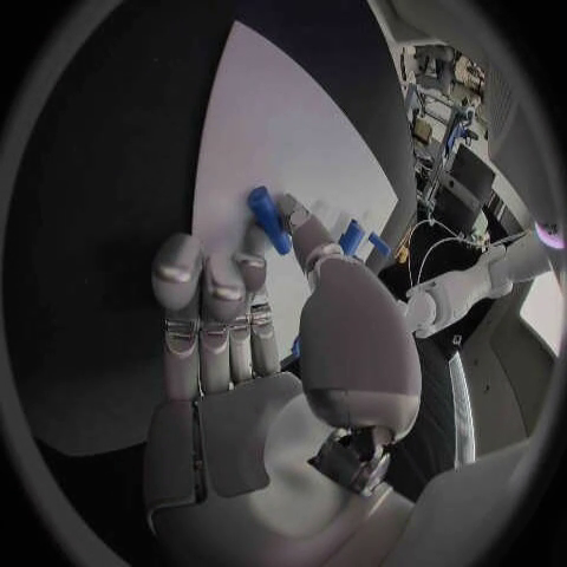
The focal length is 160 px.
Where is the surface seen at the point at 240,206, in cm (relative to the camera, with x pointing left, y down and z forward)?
(2.8, -4.4, 10.6)

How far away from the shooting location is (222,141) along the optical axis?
0.074m

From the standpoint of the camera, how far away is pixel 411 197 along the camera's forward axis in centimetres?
38.0

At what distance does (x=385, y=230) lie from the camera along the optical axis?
365 millimetres

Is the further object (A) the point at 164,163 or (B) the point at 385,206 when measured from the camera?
(B) the point at 385,206

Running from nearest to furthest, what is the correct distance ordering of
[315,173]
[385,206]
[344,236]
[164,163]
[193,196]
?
1. [164,163]
2. [193,196]
3. [315,173]
4. [344,236]
5. [385,206]

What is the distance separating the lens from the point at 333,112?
0.323 feet

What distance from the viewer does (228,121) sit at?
0.225 feet

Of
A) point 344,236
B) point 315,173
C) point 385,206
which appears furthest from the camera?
point 385,206

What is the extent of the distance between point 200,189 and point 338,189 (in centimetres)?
13.9

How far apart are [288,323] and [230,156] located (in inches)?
8.68

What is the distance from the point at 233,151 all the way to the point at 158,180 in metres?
0.045

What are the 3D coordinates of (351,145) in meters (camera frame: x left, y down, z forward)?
(-0.074, -0.112, 0.130)

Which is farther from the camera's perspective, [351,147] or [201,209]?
[351,147]

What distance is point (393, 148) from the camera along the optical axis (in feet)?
0.570

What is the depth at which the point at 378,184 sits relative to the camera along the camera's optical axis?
0.662 feet

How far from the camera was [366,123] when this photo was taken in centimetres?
12.2

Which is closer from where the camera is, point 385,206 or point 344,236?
point 344,236

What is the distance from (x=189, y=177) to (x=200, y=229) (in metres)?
0.030

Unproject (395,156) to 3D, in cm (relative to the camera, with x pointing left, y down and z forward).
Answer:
(-19.0, -16.7, 18.8)

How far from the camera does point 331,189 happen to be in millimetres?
150

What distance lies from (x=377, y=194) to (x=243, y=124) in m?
0.233
